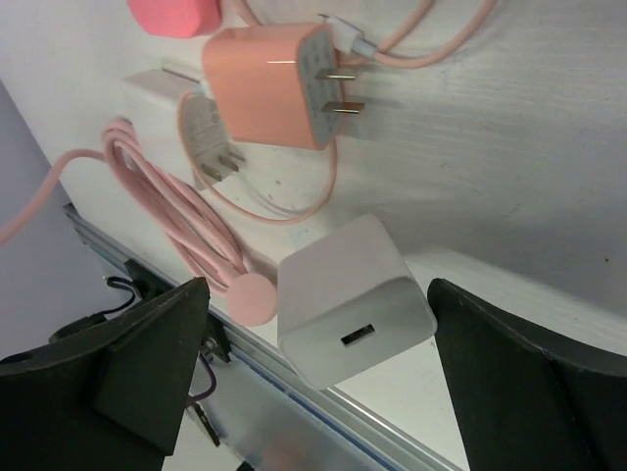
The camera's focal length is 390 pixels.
### If the picture were gradually cropped from its right side, which of the white adapter at pixel (354, 309) or the pink charger at pixel (172, 19) would survive longer?
A) the pink charger
B) the white adapter
A

### Suppose the pink disc at pixel (251, 294) was accidentally set down in the white adapter at pixel (354, 309)'s spot. To return it, should it go right or left in this view?
A) right
B) left
B

### Were both items moved onto the same ray from the camera without changing their distances, which would be the occluded one, the white adapter at pixel (354, 309) or the pink disc at pixel (251, 294)?
A) the pink disc
B) the white adapter
A

### To push the pink square adapter at pixel (275, 78) toward the pink charger at pixel (172, 19), should I put my hand on the left or right side of the pink square adapter at pixel (275, 78), as seen from the camera?
A) left
B) right
B

### Moving your eyes upward from the bottom of the picture, which do you hit first: the pink charger at pixel (172, 19) or the white adapter at pixel (354, 309)?
A) the pink charger
B) the white adapter
B

### After a vertical cut through the gripper's center, which piece, right or left, should I keep to get rid of the pink disc at pixel (251, 294)?
A) right
B) left
A

